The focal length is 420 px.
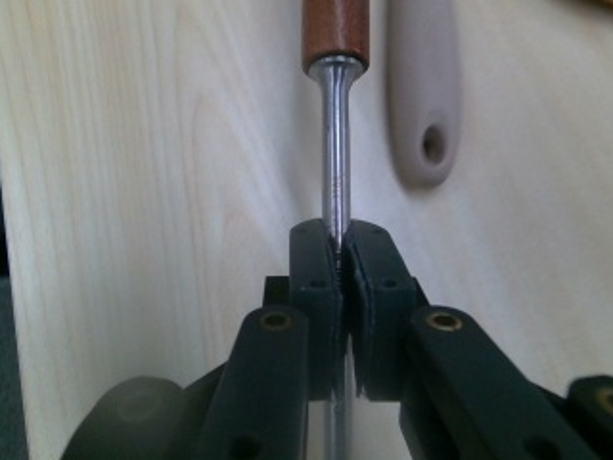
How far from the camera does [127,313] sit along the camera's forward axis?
12.7cm

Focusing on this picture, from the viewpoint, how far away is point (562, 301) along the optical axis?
0.133 metres

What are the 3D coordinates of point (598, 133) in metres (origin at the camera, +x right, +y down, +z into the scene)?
(0.105, -0.035, 0.150)

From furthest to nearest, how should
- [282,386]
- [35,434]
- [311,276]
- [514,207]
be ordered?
[514,207] > [35,434] > [311,276] > [282,386]

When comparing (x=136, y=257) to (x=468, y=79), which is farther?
(x=468, y=79)

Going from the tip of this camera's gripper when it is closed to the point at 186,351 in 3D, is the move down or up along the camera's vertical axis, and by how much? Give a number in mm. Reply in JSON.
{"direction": "down", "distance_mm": 29}

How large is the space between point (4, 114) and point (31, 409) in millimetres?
101

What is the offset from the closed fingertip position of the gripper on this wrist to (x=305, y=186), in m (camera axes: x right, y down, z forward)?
(-0.007, -0.023, 0.028)

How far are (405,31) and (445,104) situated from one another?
0.033 metres

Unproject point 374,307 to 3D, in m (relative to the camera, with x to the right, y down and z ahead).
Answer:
(0.013, 0.014, 0.077)

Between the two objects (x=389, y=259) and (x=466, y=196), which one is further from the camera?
(x=466, y=196)

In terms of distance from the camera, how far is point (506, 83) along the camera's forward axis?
6.09 inches

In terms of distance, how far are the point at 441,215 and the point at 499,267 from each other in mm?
24

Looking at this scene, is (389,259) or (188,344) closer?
(389,259)

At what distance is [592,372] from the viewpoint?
12.7 centimetres

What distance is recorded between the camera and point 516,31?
16.2 cm

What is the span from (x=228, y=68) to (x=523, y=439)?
0.473ft

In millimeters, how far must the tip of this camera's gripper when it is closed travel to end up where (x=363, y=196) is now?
36

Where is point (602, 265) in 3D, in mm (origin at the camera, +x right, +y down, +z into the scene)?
(96, 12, 136)

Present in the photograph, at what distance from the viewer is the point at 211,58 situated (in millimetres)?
153

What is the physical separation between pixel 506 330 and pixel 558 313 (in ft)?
0.059

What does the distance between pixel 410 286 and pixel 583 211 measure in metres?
0.099

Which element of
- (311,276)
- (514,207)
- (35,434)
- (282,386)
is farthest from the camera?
(514,207)

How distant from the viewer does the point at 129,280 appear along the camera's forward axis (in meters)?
0.130

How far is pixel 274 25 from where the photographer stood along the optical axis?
15.8 cm

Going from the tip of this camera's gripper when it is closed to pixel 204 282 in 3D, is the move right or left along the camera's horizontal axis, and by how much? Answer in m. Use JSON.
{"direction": "left", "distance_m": 0.039}

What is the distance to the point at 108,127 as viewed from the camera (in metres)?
0.144
